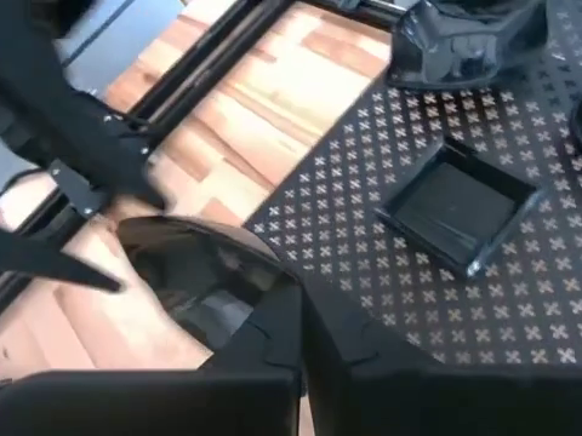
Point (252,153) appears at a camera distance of 0.478 m.
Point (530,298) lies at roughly 0.212 m from the camera.
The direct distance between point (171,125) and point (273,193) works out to 0.311 m.
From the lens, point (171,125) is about 0.531 m away.
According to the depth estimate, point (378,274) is 0.239 m from the camera.
